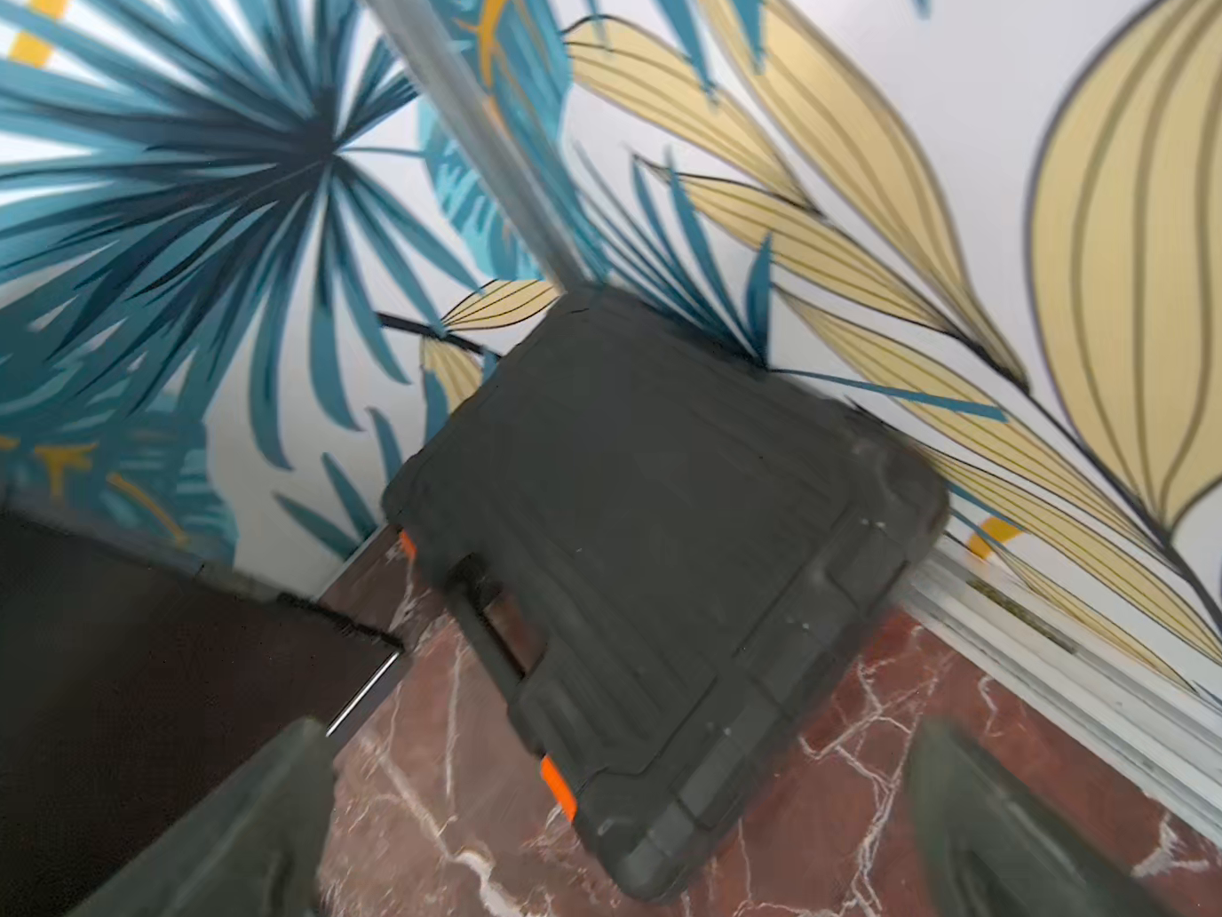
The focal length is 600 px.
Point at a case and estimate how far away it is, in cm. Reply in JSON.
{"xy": [663, 567], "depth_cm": 37.6}
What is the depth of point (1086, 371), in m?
0.22
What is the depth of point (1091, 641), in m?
0.36
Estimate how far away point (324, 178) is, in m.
0.49
